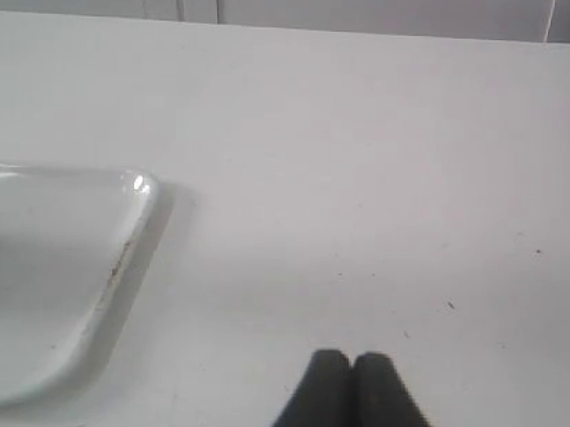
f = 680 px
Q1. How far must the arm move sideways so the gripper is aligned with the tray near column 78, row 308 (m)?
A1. 0.138 metres left

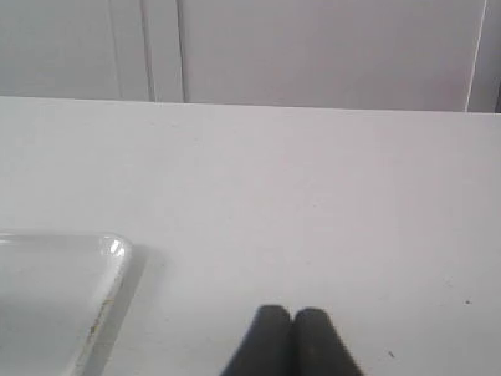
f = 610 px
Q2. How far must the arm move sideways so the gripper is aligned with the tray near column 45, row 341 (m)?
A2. 0.147 metres left

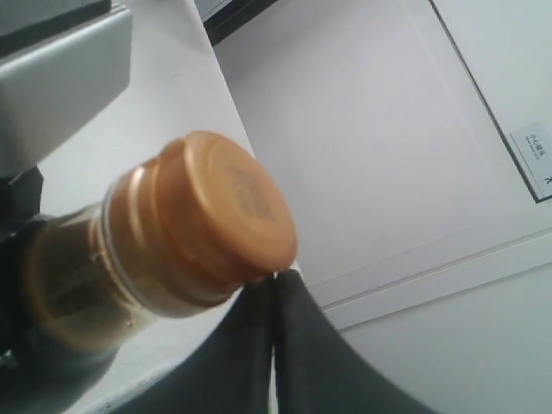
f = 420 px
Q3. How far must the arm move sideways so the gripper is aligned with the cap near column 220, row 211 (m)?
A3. 0.012 metres left

